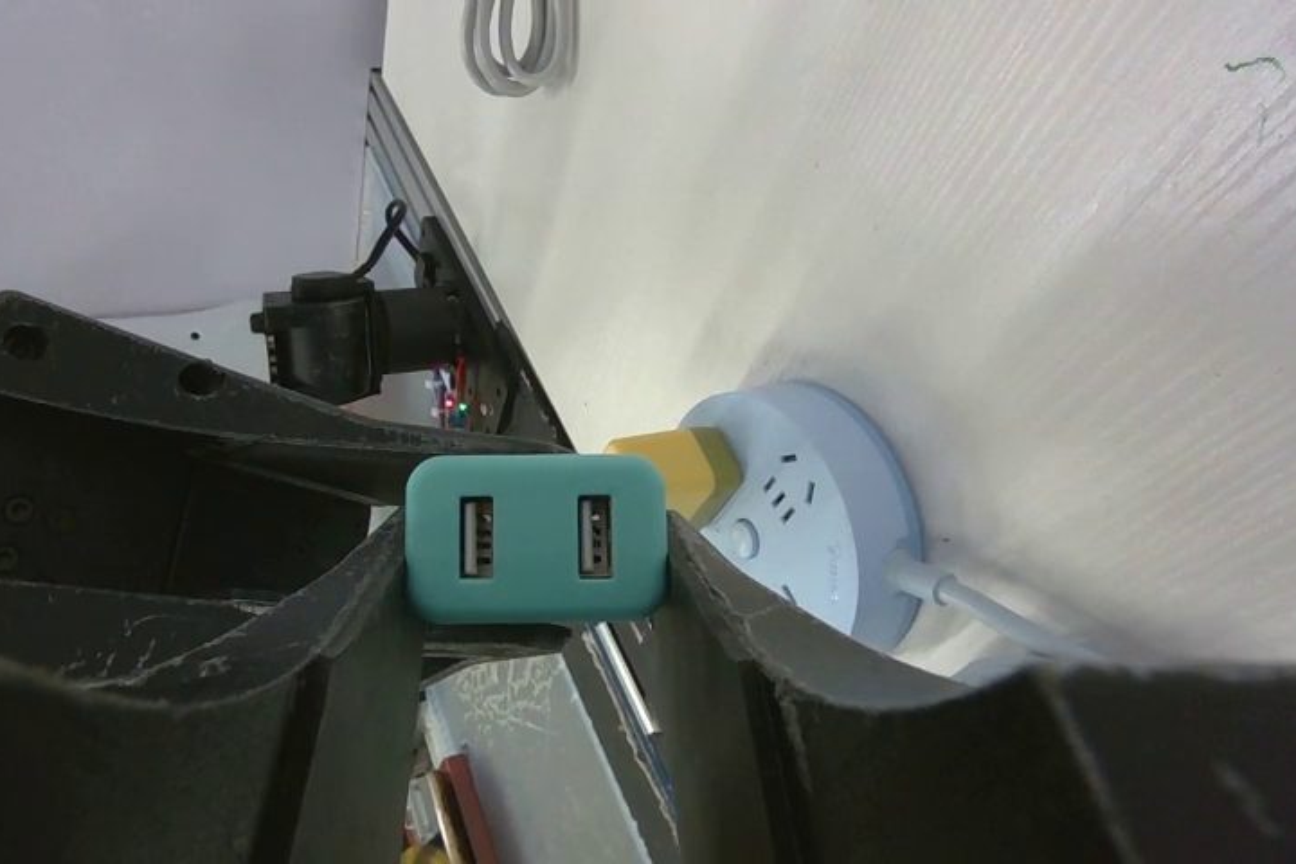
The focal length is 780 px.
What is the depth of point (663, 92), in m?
0.335
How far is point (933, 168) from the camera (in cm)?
22.5
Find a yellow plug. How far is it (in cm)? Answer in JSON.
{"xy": [692, 458], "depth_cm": 27.2}
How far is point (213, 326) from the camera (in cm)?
80.2
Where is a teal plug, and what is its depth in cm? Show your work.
Position in the image: (537, 530)
Opposite edges: (405, 540), (666, 536)
Apparent size = sqrt((666 - 405)^2 + (540 - 536)^2) = 261 px
Actual size ≈ 3.9 cm
Distance = focal length * actual size / apparent size = 780 * 3.9 / 261 = 11.7 cm
